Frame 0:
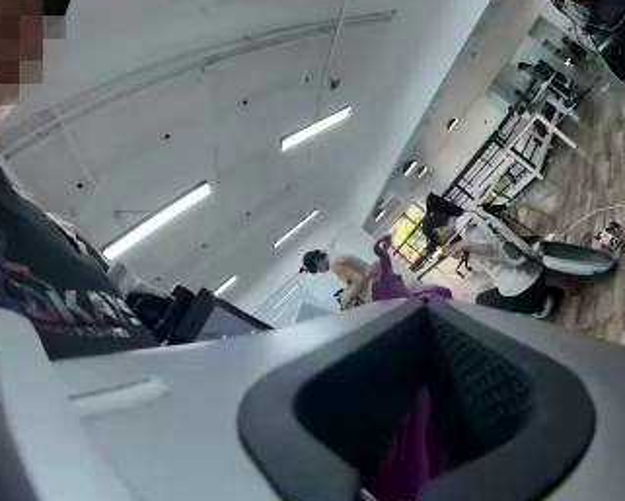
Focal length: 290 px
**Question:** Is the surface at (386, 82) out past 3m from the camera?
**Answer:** Yep.

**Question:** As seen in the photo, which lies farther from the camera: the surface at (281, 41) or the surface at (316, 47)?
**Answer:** Depth comparison of the surface at (281, 41) and the surface at (316, 47): the farther is the surface at (316, 47).

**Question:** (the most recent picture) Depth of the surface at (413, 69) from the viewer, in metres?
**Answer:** The distance from the camera to the surface at (413, 69) comes out to 3.84m.

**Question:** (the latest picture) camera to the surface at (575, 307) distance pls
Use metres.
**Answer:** The camera is separated from the surface at (575, 307) by 1.25m.

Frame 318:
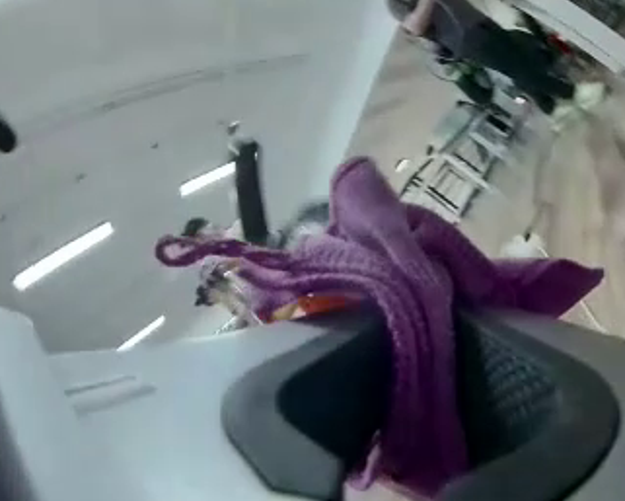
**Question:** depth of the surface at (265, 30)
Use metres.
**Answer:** The z-distance from the camera to the surface at (265, 30) is 3.43m.

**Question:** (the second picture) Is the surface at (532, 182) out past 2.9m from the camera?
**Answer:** Nope.

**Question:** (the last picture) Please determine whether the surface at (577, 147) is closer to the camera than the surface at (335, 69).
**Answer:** Yep.

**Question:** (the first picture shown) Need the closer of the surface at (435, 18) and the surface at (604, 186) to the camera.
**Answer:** In the depth comparison of the surface at (435, 18) and the surface at (604, 186), the closer one is the surface at (604, 186).

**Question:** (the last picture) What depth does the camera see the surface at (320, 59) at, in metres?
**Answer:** The range from the camera to the surface at (320, 59) is 4.00m.

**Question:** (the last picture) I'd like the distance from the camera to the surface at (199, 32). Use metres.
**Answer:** The camera depth at the surface at (199, 32) is 2.91m.

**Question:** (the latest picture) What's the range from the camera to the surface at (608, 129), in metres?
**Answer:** The surface at (608, 129) sits 0.62m from the camera.

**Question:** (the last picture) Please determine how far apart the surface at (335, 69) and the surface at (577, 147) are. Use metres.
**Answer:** The surface at (335, 69) and the surface at (577, 147) are 3.91m apart.

